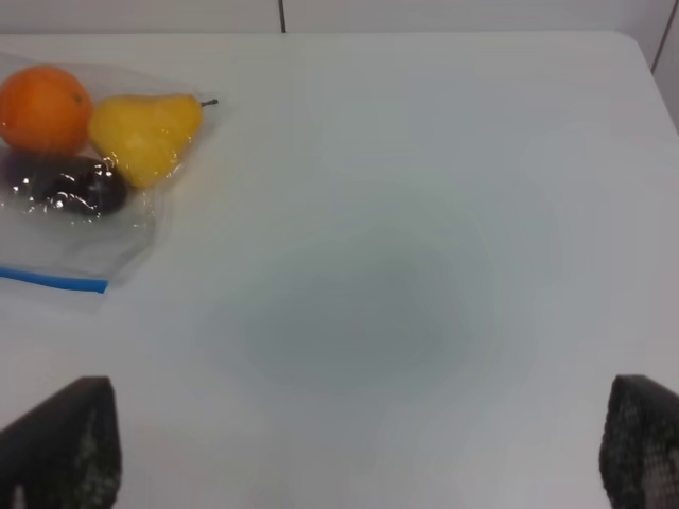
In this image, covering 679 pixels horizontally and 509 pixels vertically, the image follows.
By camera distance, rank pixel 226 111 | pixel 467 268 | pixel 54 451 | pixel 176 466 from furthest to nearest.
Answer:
pixel 226 111 > pixel 467 268 > pixel 176 466 > pixel 54 451

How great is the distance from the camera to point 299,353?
0.430 meters

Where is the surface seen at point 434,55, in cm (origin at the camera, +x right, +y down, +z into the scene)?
(9.3, -20.1, 65.0)

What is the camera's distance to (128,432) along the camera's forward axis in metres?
0.399

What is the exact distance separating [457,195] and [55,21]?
1.566ft

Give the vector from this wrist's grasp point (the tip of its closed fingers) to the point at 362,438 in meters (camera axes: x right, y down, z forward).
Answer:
(0.010, 0.080, 0.270)

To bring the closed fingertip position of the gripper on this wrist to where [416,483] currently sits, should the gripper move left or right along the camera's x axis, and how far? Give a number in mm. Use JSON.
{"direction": "right", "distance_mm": 40}

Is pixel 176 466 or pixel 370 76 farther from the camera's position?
pixel 370 76

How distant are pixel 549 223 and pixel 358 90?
22.8 cm

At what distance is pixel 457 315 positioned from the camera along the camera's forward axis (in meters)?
0.445

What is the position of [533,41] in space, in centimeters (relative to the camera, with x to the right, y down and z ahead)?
(19.3, -21.7, 65.9)

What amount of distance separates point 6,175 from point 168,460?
282 mm

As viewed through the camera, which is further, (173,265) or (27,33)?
(27,33)

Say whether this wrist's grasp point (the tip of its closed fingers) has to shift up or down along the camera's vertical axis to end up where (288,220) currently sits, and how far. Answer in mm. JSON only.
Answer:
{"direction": "up", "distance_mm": 58}

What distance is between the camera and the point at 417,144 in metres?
0.563

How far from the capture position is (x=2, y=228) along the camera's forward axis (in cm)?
51.5

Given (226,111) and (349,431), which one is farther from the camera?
(226,111)

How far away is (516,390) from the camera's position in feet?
1.332

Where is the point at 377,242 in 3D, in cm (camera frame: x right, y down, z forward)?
(2.7, -1.0, 49.2)

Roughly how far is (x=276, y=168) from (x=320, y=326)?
16.8 centimetres

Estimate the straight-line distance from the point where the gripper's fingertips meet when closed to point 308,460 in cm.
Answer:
27.8

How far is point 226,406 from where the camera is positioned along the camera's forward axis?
1.338 feet

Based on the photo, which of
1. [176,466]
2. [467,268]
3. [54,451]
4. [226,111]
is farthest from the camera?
[226,111]

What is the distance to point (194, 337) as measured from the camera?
17.41 inches

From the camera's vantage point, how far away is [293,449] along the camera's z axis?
38.8 cm

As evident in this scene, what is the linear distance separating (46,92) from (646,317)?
46.6cm

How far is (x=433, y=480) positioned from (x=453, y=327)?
0.108m
